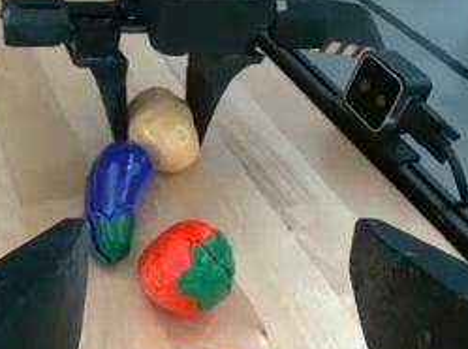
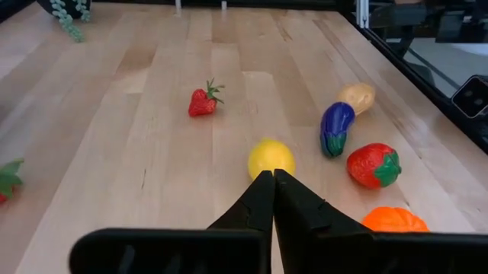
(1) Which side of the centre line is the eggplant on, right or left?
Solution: right
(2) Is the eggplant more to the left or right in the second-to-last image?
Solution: left
